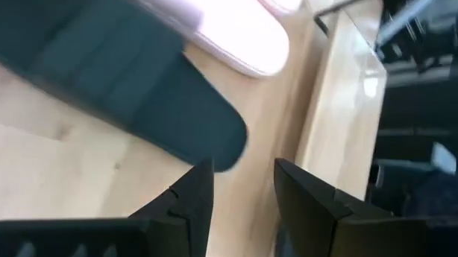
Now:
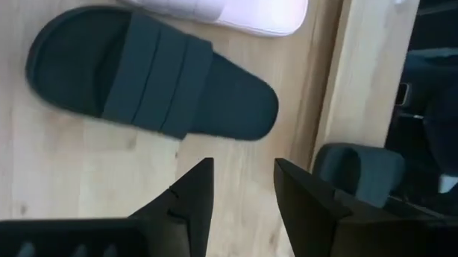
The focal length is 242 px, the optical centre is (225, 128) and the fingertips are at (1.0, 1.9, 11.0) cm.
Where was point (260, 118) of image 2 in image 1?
[226, 148]
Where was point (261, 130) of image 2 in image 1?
[226, 161]
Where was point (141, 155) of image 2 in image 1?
[72, 152]
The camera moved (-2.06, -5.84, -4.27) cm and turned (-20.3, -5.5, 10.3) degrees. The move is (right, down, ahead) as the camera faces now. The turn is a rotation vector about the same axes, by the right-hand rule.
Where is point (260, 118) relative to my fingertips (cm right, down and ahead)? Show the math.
Same point in image 1: (226, 148)
Lens distortion: small
Without the rotation = (226, 148) rotated by (20.3, 5.5, -10.3) degrees = (246, 58)
Disparity in y = 58 - 118 = -60 px
Pixels from centre = 58 - 128 = -70 px
Depth = (focal length * move down - pixels from centre * move ahead) / disparity = (242 * (-5.84) - (-70) * (-4.27)) / (-60) = (-1413.28 - 298.9) / (-60) = -1712.18 / (-60) = 28.5 cm
Right of the camera = (x - centre x) * depth / focal length = (260 - 225) * 28.5 / 242 = 4.1 cm
Down from the camera = (y - centre y) * depth / focal length = (118 - 128) * 28.5 / 242 = -1.2 cm
From the fingertips = (right, down, depth) - fingertips = (4.1, -1.2, 28.5) - (1.0, 1.9, 11.0) = (3.1, -3.1, 17.5) cm
Between the fingers? no
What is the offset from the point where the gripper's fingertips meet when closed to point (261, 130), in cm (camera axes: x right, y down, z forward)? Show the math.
Same point in image 1: (226, 161)
Lens distortion: small
Without the rotation = (226, 161) rotated by (20.3, 5.5, -10.3) degrees = (248, 72)
Disparity in y = 72 - 130 = -58 px
Pixels from centre = 72 - 128 = -56 px
Depth = (focal length * move down - pixels from centre * move ahead) / disparity = (242 * (-5.84) - (-56) * (-4.27)) / (-58) = (-1413.28 - 239.12) / (-58) = -1652.4 / (-58) = 28.5 cm
Right of the camera = (x - centre x) * depth / focal length = (261 - 225) * 28.5 / 242 = 4.2 cm
Down from the camera = (y - centre y) * depth / focal length = (130 - 128) * 28.5 / 242 = 0.2 cm
From the fingertips = (right, down, depth) - fingertips = (4.2, 0.2, 28.5) - (1.0, 1.9, 11.0) = (3.2, -1.7, 17.5) cm
Between the fingers? no
